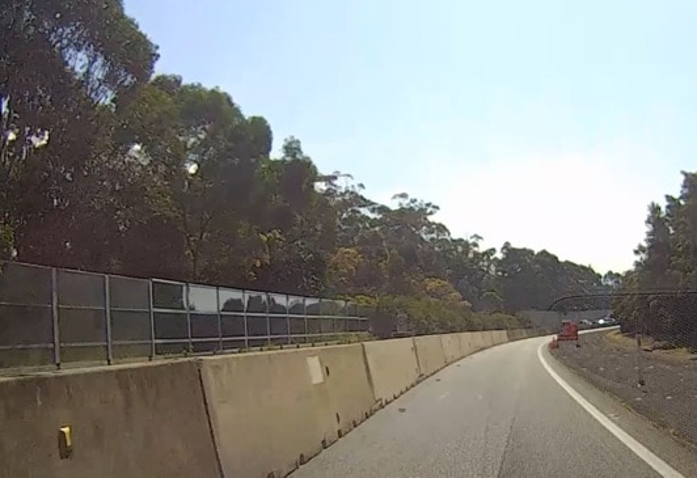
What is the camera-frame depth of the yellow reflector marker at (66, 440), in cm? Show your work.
Opposite edges: (64, 425), (66, 458)
True size across the view ≈ 21.1 cm
Size in pixels = √((66 − 64)² + (458 − 425)²) = 33 px
Focal length ≈ 1010 px
Depth = focal length × true size / size in pixels = 1010 × 21.1 / 33 = 645.8 cm
